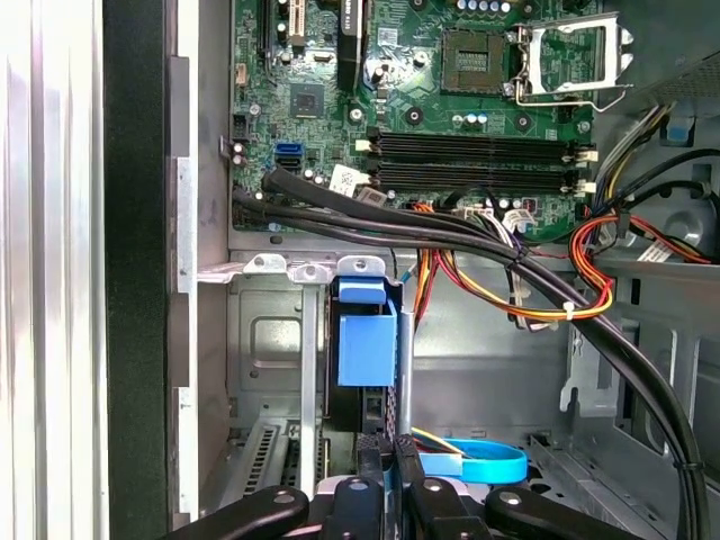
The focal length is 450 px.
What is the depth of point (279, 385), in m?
0.317
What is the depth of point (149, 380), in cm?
14.2
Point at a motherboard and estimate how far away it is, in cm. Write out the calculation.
Pixel: (378, 100)
Edges: (231, 110), (592, 119)
Apparent size = √((592 − 231)² + (119 − 110)²) = 361 px
Physical size ≈ 24.5 cm
Distance from the camera = focal length × physical size ÷ apparent size = 450 × 24.5 ÷ 361 = 30.5 cm
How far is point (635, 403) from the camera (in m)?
0.324
